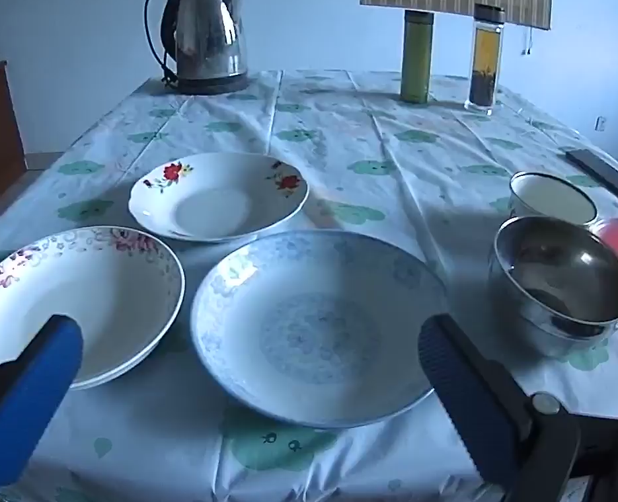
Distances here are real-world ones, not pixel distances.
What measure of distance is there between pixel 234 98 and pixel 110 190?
39.2cm

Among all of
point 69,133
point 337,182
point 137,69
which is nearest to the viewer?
point 337,182

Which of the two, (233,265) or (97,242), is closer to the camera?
(233,265)

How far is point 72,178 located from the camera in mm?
455

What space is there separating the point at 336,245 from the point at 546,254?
7.27 inches

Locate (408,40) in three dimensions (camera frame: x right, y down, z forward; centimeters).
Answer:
(20.6, -39.7, 69.4)

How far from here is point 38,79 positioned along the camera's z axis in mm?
1876

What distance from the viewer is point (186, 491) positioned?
185mm

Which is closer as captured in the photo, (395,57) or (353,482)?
(353,482)

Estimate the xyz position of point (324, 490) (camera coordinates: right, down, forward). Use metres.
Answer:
(0.013, 0.130, 0.193)

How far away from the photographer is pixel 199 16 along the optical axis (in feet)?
2.280

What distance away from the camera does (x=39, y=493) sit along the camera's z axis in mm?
169

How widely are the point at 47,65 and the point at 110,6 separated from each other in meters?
0.555

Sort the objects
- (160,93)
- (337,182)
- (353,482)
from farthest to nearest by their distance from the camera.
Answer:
(160,93)
(337,182)
(353,482)

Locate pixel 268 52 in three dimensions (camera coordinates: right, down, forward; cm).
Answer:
(-18.8, -101.9, 190.1)

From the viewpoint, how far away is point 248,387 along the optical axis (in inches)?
9.15

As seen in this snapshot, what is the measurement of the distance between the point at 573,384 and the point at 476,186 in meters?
0.293

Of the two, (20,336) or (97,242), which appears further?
(97,242)

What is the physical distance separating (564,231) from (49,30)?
251.0cm

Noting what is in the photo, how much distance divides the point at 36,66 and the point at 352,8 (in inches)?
73.67

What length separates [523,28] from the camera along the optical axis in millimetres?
1813

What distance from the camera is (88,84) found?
1.934 metres

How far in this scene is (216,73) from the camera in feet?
2.498
